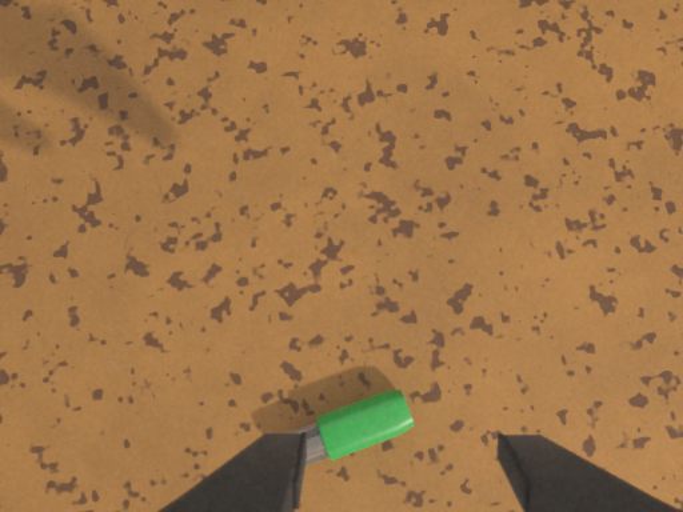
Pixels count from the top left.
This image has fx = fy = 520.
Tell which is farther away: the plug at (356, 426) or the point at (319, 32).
The point at (319, 32)
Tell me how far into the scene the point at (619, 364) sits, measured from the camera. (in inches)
Approximately 8.0 inches
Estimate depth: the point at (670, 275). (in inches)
Approximately 8.2 inches
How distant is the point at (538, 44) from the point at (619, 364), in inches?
Approximately 5.2 inches
